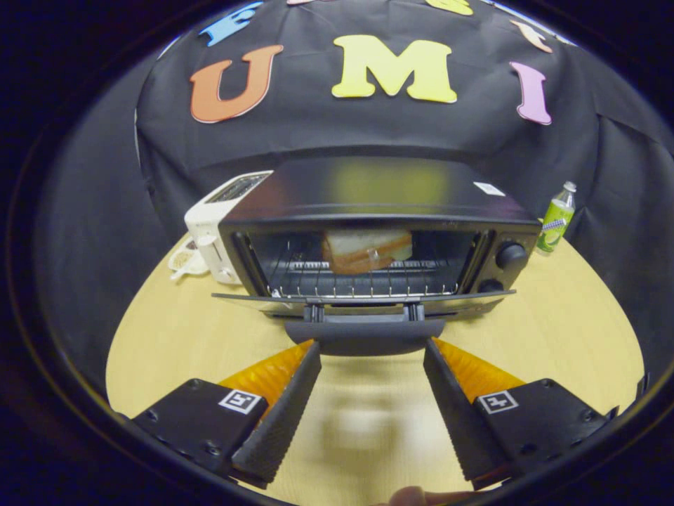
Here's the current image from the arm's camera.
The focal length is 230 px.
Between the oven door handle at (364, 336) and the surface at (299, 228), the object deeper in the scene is the surface at (299, 228).
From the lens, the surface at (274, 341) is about 26 centimetres away.
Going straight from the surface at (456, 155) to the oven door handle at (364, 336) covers 67 centimetres.
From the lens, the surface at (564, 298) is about 25 centimetres away.
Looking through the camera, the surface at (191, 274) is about 38 centimetres away.
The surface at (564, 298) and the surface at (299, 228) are 47 centimetres apart.
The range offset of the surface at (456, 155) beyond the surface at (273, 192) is 32 centimetres.
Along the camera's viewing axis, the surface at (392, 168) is 29 centimetres out.
